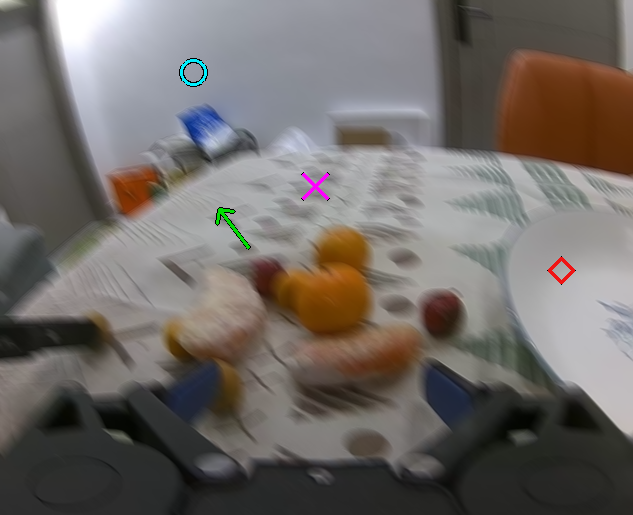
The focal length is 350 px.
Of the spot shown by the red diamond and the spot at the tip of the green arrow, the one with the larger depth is the spot at the tip of the green arrow.
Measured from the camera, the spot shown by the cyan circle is 176.6 cm away.
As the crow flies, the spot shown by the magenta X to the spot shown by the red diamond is 27.0 cm.
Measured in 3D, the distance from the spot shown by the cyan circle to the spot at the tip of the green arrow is 183.4 cm.
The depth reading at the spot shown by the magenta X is 38.9 cm.
